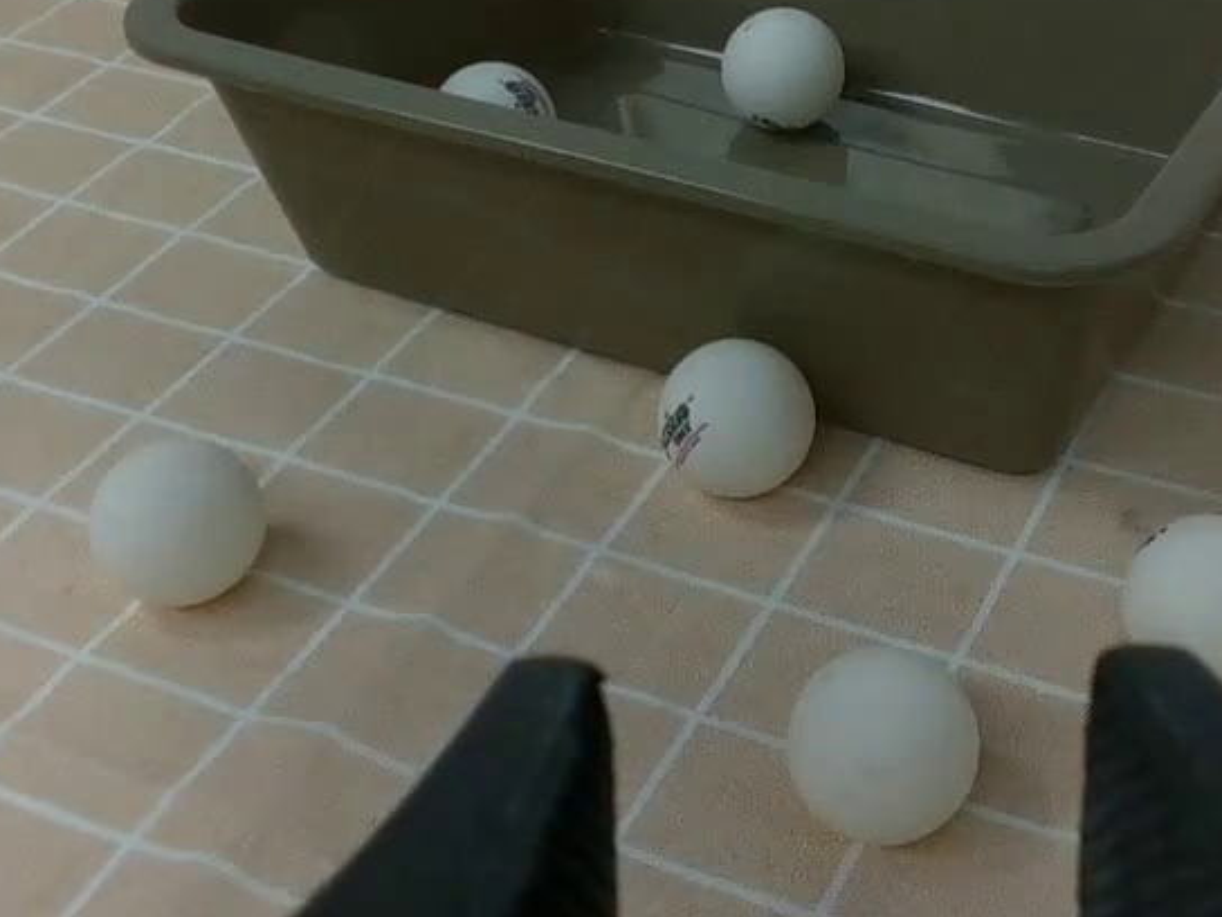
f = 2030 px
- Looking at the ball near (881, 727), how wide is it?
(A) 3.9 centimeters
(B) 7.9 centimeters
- A
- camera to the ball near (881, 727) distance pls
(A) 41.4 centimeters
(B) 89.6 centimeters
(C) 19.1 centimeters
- A
